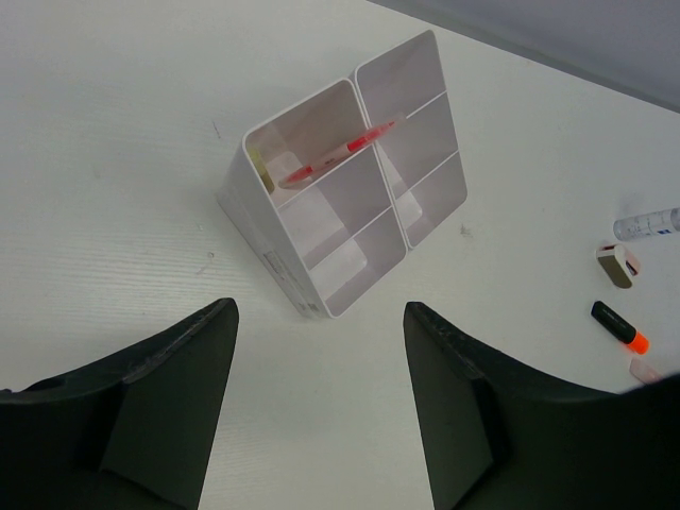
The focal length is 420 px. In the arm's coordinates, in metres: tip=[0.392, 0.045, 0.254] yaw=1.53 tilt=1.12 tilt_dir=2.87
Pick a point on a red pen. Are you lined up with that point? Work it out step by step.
Red pen: pixel (374, 133)
Going straight down, the gripper lands at: (213, 326)
Offset right in the image ≈ 0.082 m
Offset up in the image ≈ 0.134 m
Image right, in the arm's axes = (cos(yaw), sin(yaw)) = (cos(1.53), sin(1.53)) = (0.041, 0.999)
Image up, in the arm's axes = (-sin(yaw), cos(yaw)) = (-0.999, 0.041)
Move = offset right × image right + offset up × image up = 0.082 × (0.041, 0.999) + 0.134 × (-0.999, 0.041) = (-0.131, 0.087) m
New position = tip + move = (0.392, 0.045) + (-0.131, 0.087) = (0.261, 0.132) m
Distance to move = √((-0.131)² + 0.087²) = 0.157 m
Lined up (within 0.02 m)? 0.157 ≥ 0.02, so no
